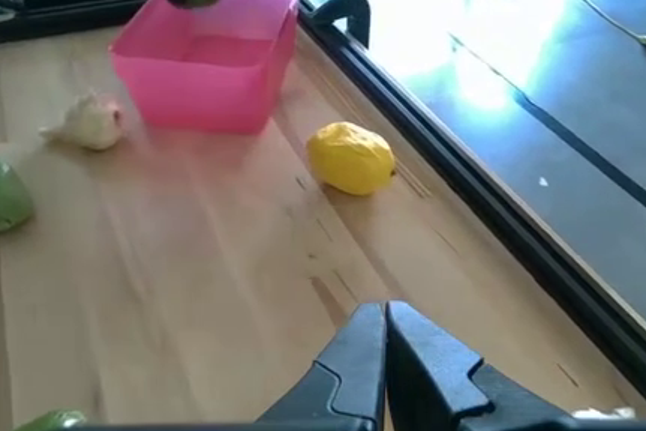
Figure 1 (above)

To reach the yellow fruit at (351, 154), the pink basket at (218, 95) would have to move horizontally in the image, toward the right.
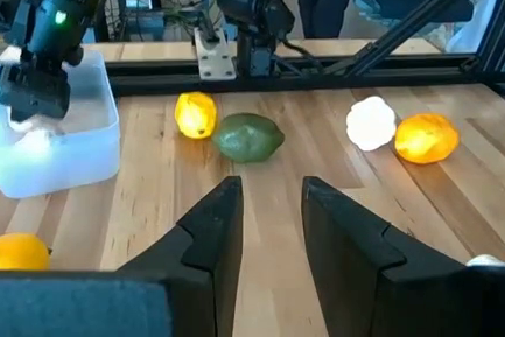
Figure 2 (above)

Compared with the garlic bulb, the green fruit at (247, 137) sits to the left in the photo.
